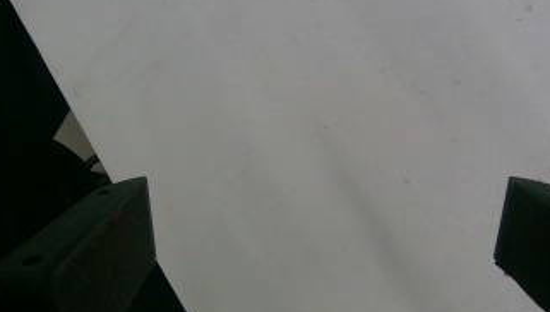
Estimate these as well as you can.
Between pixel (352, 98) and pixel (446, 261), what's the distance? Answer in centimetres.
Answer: 11.1 cm
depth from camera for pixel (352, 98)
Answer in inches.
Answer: 9.0 in
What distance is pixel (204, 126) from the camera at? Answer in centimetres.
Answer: 24.9 cm
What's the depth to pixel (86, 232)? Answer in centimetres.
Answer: 7.0 cm
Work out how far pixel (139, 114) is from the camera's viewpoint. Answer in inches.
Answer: 10.2 in
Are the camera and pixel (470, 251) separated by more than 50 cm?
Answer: no
